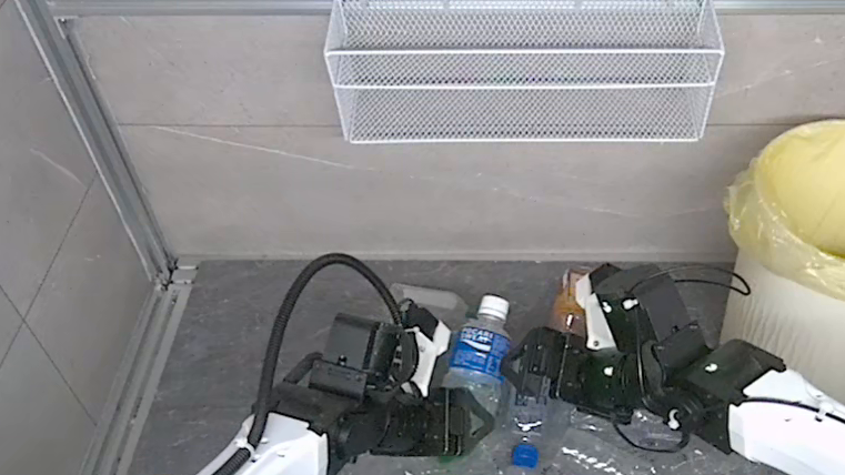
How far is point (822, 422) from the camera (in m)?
0.56
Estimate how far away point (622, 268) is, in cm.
123.4
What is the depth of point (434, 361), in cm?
80.8
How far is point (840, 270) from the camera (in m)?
0.82
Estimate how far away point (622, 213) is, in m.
1.20
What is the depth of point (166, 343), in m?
1.17
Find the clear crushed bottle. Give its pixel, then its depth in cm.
(617, 472), 94.7 cm
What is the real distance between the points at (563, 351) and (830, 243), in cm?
53.1
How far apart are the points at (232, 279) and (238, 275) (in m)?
0.01
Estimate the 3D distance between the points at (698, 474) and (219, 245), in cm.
79.1
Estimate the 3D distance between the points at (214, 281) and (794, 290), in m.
0.83
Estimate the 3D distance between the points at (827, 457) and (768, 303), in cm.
41.0
